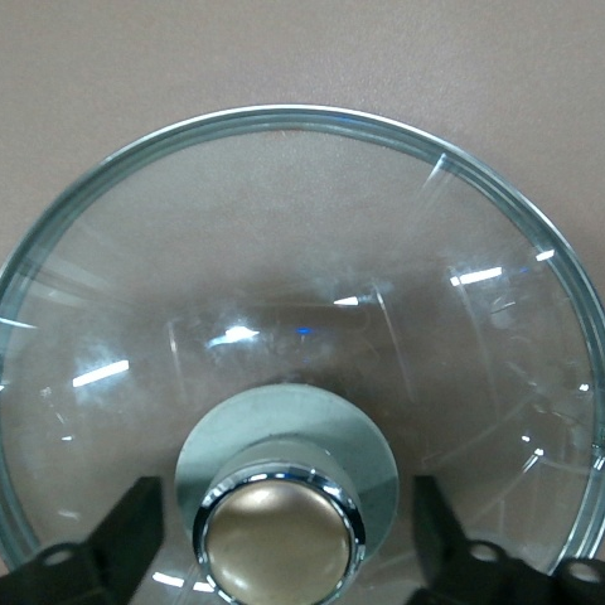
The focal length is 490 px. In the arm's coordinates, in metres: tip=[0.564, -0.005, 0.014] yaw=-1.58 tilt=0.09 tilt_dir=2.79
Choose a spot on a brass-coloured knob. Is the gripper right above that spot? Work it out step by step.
Brass-coloured knob: at (277, 542)
Spot straight below the gripper: (288, 492)
Gap right in the picture ≈ 0.002 m
Gap up in the picture ≈ 0.013 m, ignoring height (the point only appears below the landing spot because of the viewpoint)
Picture right, in the arm's axes = (cos(yaw), sin(yaw)) = (cos(-1.58), sin(-1.58)) = (-0.009, -1.000)
Picture up, in the arm's axes = (-sin(yaw), cos(yaw)) = (1.000, -0.009)
Move = gap right * picture right + gap up * picture up = 0.002 * (-0.009, -1.000) + 0.013 * (1.000, -0.009) = (0.013, -0.002) m
Target = tip + move = (0.564, -0.005) + (0.013, -0.002) = (0.577, -0.007) m
Length of the move = sqrt(0.013^2 + (-0.002)^2) = 0.013 m
Lined up (within 0.02 m)? 0.013 < 0.02, so yes
